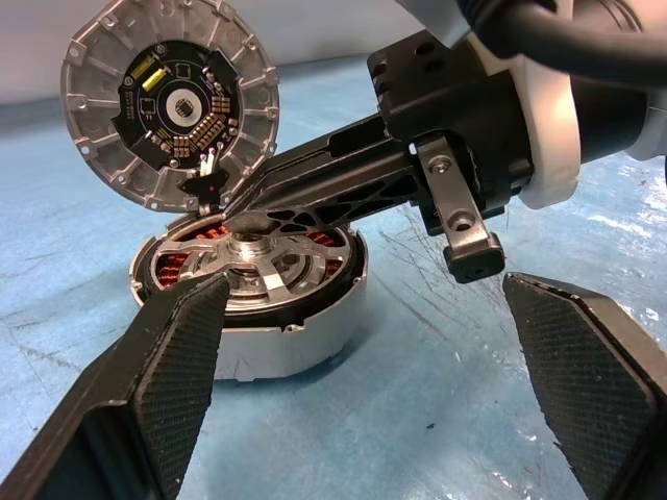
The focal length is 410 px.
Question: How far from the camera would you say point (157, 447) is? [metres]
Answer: 0.065 m

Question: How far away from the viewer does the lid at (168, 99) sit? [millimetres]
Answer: 174 mm

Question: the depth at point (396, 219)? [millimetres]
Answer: 263 mm

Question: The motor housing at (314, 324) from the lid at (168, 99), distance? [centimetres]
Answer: 11.6 cm

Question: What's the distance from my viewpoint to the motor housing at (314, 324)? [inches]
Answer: 5.5 in

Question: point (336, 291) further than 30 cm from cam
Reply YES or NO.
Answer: NO

